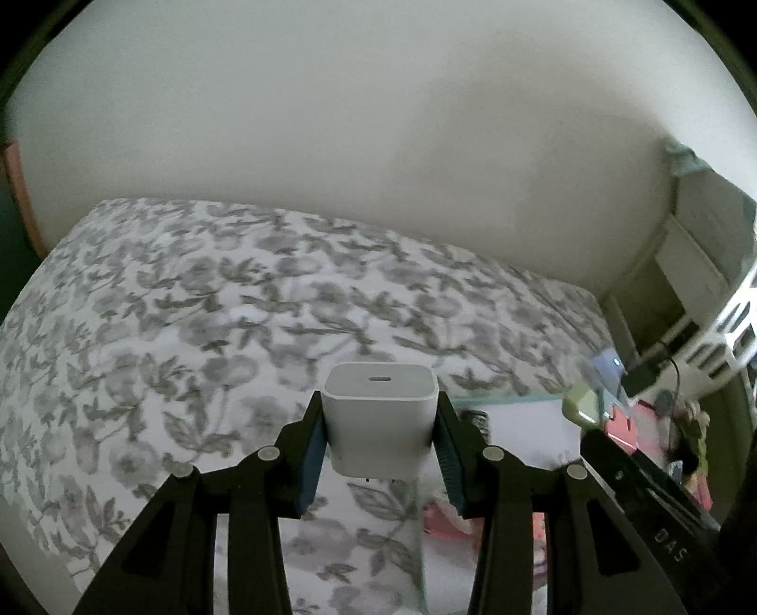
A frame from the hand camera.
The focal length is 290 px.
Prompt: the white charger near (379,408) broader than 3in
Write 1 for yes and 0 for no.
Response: 0

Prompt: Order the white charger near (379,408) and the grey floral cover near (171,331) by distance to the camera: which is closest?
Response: white charger

